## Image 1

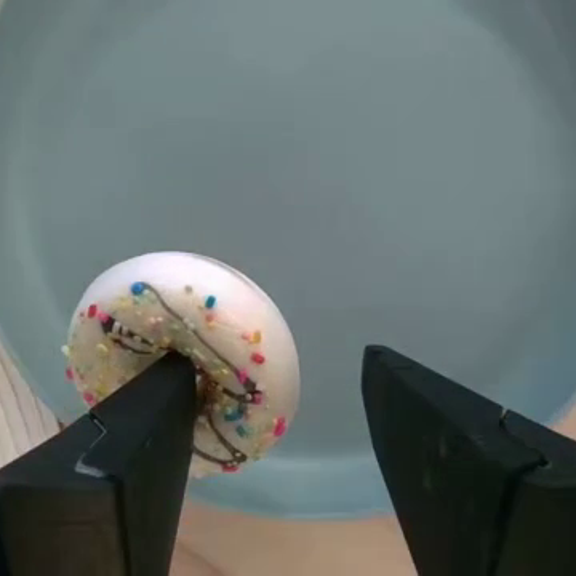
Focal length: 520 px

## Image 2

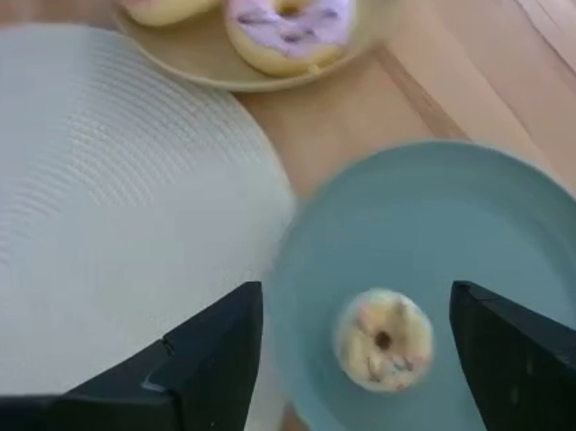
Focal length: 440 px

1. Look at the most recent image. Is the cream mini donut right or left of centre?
right
